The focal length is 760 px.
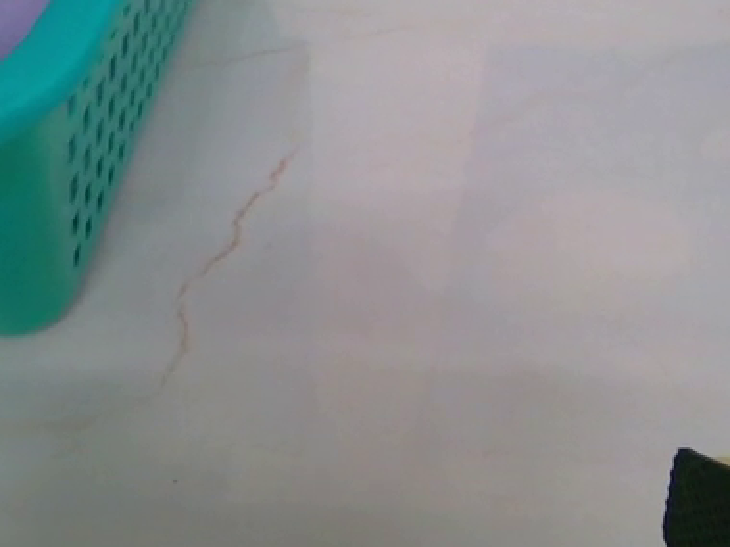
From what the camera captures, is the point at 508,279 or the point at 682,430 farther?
the point at 508,279

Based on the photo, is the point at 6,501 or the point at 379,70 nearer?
the point at 6,501

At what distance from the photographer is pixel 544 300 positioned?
22.2 cm

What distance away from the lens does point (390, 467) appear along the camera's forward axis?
188 mm

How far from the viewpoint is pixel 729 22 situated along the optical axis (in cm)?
31.6

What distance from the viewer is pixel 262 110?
0.270 m

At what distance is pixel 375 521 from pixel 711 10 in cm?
26.0

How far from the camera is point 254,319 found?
0.213m

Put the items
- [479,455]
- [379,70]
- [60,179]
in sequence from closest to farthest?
[60,179] < [479,455] < [379,70]

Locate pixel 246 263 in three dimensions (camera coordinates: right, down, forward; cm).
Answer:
(-3.6, -0.3, 22.5)

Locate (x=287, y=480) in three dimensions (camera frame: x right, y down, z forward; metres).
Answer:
(-0.019, 0.049, 0.184)

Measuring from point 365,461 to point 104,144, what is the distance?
107 mm

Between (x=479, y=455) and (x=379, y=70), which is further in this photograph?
(x=379, y=70)

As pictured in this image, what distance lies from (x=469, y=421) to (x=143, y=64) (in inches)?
5.50

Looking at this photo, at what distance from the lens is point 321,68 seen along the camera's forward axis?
11.33 inches

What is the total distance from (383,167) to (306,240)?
1.62 inches

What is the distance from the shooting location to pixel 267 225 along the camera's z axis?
0.235m

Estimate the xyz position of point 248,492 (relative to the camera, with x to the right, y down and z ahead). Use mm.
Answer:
(-28, 52, 181)

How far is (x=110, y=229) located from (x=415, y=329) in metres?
0.099

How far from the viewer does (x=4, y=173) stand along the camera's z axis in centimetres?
13.6

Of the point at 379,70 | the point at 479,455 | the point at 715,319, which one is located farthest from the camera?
the point at 379,70

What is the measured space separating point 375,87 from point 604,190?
0.089 meters

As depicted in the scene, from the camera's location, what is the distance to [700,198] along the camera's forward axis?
25.0cm
